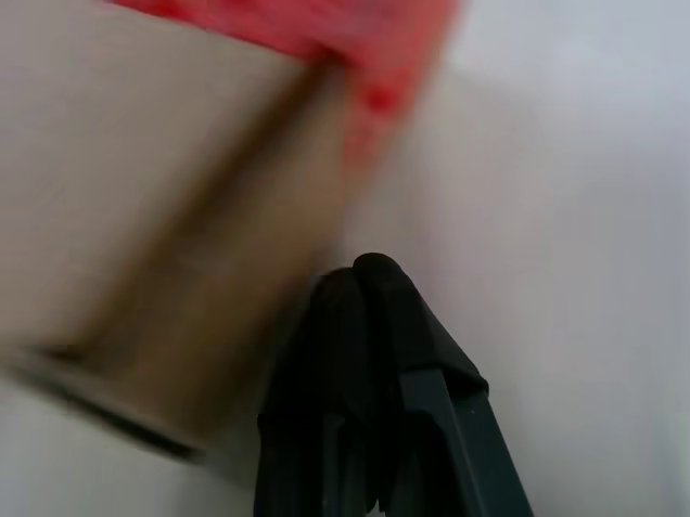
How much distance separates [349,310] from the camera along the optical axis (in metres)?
0.070

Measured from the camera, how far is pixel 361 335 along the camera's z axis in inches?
2.65

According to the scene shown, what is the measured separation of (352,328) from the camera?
6.7 cm

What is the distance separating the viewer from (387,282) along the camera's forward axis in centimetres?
7.5

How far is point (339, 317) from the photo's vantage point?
68mm
